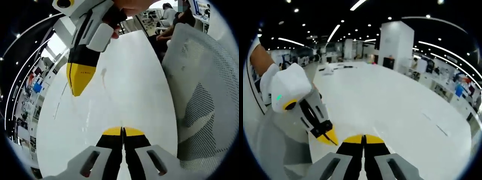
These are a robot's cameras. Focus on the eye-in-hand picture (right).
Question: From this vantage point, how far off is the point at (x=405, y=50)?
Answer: Around 205.0 centimeters.

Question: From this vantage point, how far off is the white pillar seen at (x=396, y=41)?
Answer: Around 191.4 centimeters.

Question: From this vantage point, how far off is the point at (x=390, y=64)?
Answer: Around 223.7 centimeters.

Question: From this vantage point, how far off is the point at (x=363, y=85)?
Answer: Around 59.6 centimeters.

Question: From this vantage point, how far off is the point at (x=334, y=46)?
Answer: Around 405.0 centimeters.

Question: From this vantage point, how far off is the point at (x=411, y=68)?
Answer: Around 200.5 centimeters.

